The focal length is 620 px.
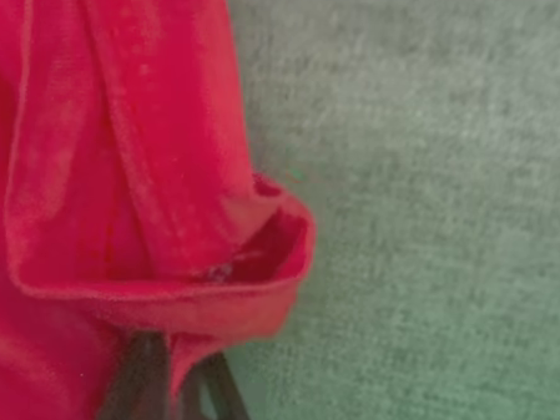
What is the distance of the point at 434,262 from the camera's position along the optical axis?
0.091 m

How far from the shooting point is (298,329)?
3.64 inches

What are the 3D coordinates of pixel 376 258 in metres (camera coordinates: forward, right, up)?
(0.091, 0.013, -0.007)

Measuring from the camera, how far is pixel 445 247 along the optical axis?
0.091m

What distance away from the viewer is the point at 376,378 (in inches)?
3.65

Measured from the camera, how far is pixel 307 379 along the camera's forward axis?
0.093 meters

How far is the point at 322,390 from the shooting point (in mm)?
93

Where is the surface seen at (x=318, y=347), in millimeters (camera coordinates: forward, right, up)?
(93, 5, -20)

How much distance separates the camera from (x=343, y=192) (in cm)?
9.0

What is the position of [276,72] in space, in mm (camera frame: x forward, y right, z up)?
(89, -1, 19)

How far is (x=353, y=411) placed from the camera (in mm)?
93

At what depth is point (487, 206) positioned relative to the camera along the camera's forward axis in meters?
0.090

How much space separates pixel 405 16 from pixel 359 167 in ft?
0.068
